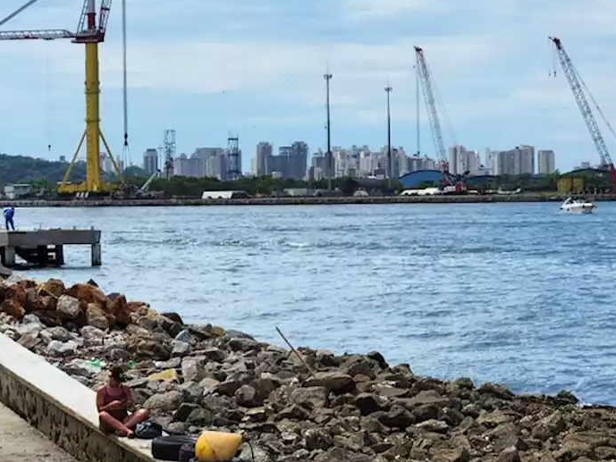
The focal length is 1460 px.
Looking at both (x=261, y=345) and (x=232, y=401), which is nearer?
(x=232, y=401)

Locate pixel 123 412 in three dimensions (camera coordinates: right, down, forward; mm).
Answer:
(-1988, 1960, 15725)

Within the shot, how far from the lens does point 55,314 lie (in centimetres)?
2889

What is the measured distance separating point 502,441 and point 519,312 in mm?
31639

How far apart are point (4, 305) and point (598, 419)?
11.6 m

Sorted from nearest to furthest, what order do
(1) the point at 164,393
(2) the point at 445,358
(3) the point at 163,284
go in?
(1) the point at 164,393 → (2) the point at 445,358 → (3) the point at 163,284

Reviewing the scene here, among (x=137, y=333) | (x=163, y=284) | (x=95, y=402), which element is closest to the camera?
(x=95, y=402)

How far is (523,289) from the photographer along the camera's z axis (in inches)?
2408

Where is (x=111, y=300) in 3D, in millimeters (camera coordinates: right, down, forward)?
(-4282, 1522, 31624)

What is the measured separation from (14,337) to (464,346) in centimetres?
1852

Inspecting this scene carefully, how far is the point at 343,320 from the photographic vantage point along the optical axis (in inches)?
1939

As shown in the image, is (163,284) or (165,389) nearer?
(165,389)

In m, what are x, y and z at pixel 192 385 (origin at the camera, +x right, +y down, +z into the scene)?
(-1.70, 2.28, 21.48)

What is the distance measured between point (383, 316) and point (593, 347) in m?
11.3

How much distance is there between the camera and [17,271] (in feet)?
236

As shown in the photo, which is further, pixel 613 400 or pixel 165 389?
pixel 613 400

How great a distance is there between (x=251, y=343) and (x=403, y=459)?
13.6 meters

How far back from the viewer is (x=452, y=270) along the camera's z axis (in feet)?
246

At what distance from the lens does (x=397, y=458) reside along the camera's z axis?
18302 mm

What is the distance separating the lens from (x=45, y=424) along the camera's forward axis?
17.8m

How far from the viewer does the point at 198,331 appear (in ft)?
104

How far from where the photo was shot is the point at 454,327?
4635 cm

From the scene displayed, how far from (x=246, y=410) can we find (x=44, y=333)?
665 centimetres
